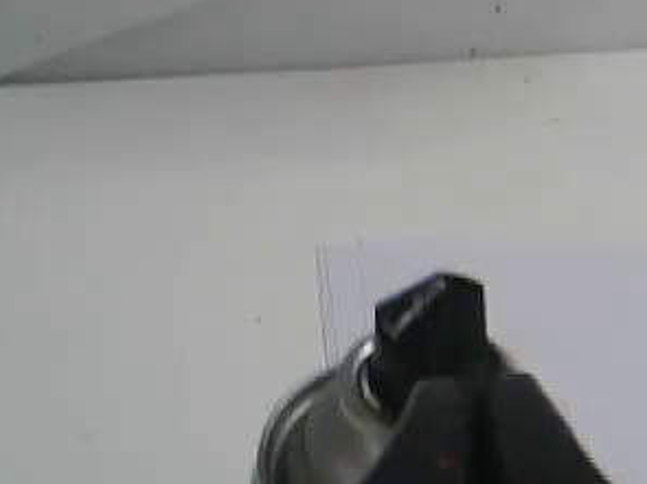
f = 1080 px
Operator: Where in the image do you see the can, and how far from the camera (in inches)?
Robot: [314, 458], 7.2 inches
Operator: Estimate the camera's range to the point at [143, 182].
Robot: 20.3 inches
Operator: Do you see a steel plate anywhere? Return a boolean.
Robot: False
